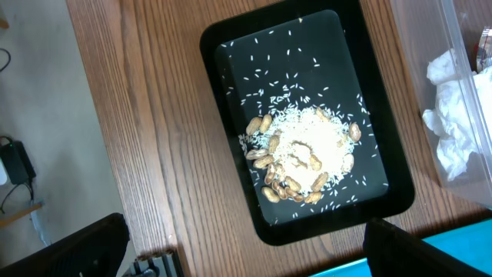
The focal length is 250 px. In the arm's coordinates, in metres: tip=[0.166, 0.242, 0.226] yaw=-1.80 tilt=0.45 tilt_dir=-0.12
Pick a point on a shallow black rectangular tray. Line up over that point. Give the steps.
Shallow black rectangular tray: at (207, 38)
Spot straight below the gripper: (254, 163)
Error right in the image ≈ -0.058 m
Error up in the image ≈ 0.154 m
Image right, in the arm's axes = (cos(yaw), sin(yaw)) = (cos(-1.80), sin(-1.80)) = (-0.227, -0.974)
Image up, in the arm's axes = (-sin(yaw), cos(yaw)) = (0.974, -0.227)
Move = error right * image right + error up * image up = -0.058 * (-0.227, -0.974) + 0.154 * (0.974, -0.227) = (0.163, 0.022) m
Target = tip + move = (0.166, 0.242) + (0.163, 0.022) = (0.329, 0.264) m
Length of the move = sqrt(0.163^2 + 0.022^2) = 0.164 m
Already lined up (within 0.02 m)? 0.164 >= 0.02, so no
